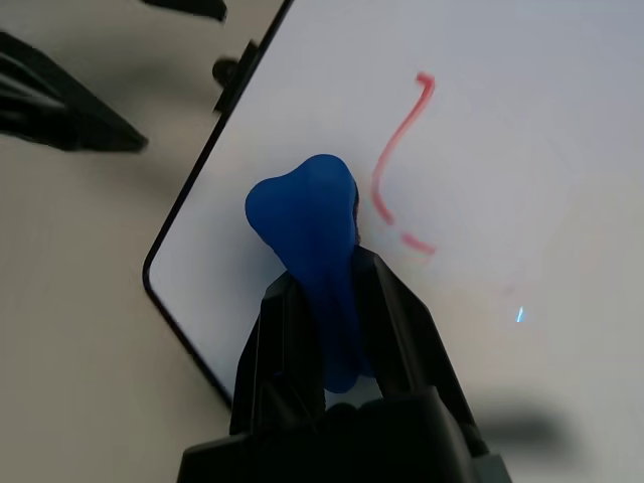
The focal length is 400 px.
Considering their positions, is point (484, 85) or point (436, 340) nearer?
point (436, 340)

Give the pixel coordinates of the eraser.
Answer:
(312, 230)

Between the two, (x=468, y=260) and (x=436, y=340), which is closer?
(x=436, y=340)

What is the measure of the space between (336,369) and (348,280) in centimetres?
3.1

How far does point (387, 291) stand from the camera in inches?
3.89

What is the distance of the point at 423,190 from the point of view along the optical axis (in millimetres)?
137

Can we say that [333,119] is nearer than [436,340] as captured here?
No

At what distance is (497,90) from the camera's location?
0.130m

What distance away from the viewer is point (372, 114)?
14.5 cm

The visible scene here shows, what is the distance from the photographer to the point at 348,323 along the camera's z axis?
12.1cm

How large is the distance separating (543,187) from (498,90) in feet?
0.117

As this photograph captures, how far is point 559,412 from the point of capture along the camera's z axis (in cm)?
11.7

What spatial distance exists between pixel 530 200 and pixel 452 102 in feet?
0.139

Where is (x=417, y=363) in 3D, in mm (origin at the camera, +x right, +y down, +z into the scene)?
(21, 25, 81)

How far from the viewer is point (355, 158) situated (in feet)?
0.479

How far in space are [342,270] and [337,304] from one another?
0.011 metres

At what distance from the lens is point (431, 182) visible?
0.445ft

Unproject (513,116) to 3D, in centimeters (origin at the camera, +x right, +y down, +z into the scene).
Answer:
(6.4, -4.1, 12.8)
